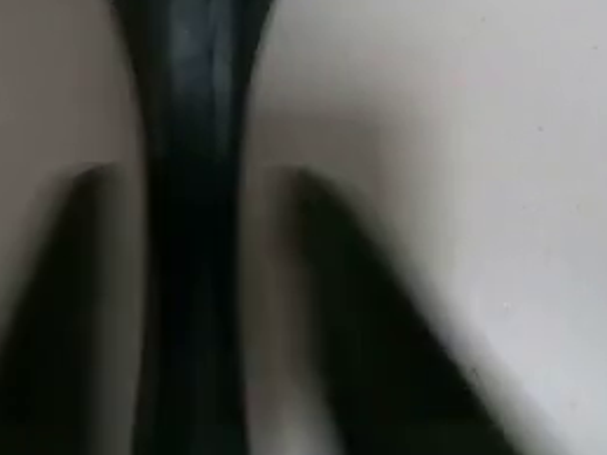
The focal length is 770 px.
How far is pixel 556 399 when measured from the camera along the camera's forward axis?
148mm

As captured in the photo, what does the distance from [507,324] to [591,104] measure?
0.137 feet

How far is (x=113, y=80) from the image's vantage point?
0.431 ft

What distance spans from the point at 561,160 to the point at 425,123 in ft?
0.08

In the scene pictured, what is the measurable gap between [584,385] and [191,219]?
0.258 feet

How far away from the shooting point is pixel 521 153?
145 mm

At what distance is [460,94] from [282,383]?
2.36 inches

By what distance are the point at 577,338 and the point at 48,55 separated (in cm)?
10.6

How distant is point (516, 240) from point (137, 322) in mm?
68

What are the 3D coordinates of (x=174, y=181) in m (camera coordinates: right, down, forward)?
(-0.020, -0.007, 0.114)

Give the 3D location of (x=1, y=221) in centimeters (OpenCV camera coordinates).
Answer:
(-5.3, -0.1, 12.8)

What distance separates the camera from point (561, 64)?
0.15 meters

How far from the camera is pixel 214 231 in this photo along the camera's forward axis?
0.12 metres

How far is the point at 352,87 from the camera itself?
13.9 cm

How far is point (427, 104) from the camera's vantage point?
0.466 feet

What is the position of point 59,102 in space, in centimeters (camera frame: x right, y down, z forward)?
(-4.3, -2.2, 12.9)

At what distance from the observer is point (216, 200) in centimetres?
11.6

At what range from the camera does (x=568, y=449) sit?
149 millimetres
